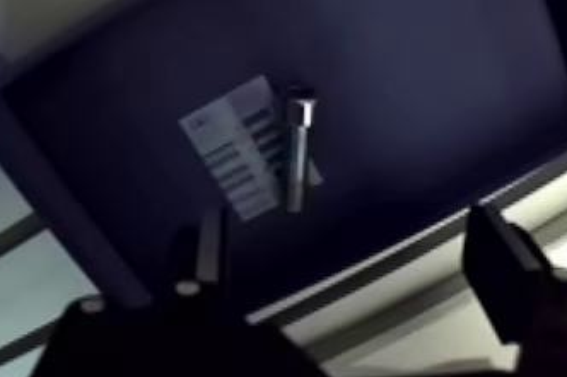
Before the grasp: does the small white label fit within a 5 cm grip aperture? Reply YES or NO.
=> YES
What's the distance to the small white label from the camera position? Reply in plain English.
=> It's 24.4 cm away.
